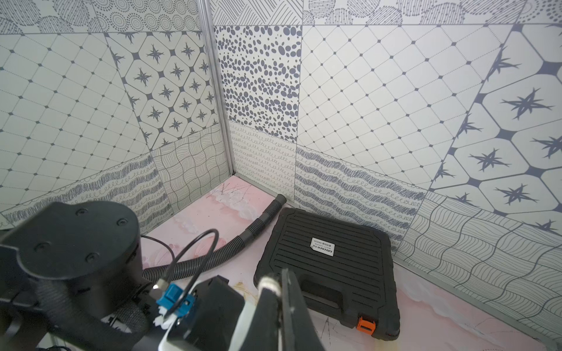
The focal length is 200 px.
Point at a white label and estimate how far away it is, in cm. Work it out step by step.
Position in the image: (323, 246)
Endpoints: (310, 243), (333, 250)
Apparent size = √((333 − 310)² + (250 − 243)²) = 24 px
True size ≈ 7.1 cm
Depth = focal length × true size / apparent size = 200 × 7.1 / 24 = 59.2 cm
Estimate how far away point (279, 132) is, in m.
0.755
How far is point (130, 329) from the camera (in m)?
0.157
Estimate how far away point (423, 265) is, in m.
0.626
